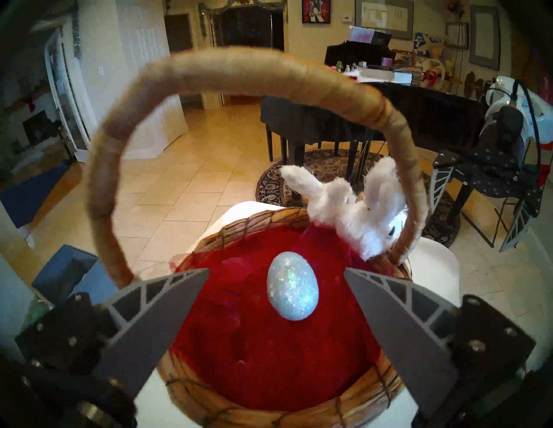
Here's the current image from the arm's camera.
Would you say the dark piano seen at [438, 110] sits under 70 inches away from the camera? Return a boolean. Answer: True
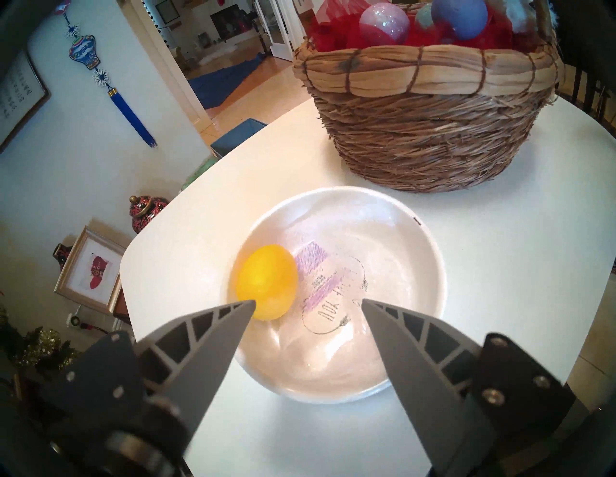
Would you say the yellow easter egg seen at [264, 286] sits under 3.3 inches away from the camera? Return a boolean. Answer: False
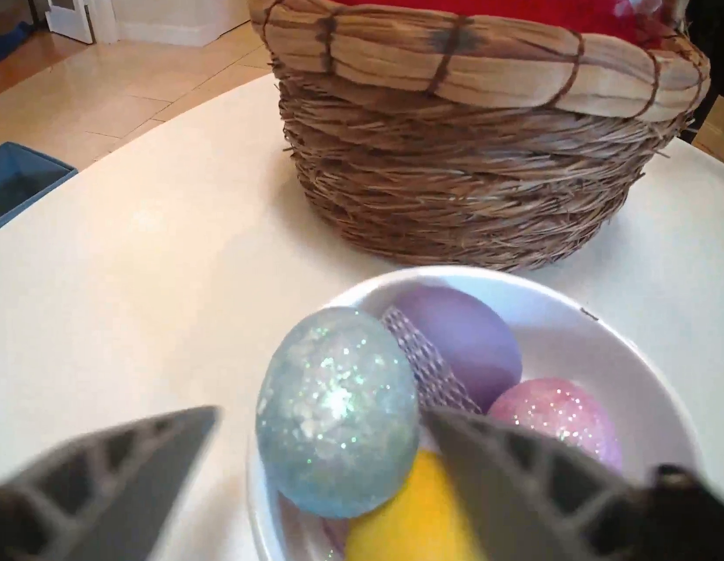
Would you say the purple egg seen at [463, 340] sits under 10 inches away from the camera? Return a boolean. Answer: True
